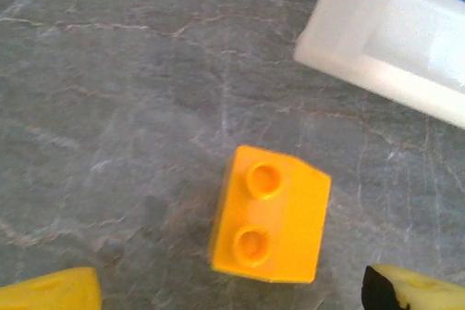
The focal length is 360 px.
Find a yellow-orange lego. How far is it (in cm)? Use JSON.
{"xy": [270, 215], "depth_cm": 9.0}
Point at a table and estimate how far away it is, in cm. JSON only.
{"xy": [71, 67], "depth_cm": 12.3}
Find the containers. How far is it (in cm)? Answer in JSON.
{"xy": [413, 48], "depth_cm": 9.3}
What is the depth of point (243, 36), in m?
0.130
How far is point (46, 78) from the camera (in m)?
0.121
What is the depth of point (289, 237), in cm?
9.2
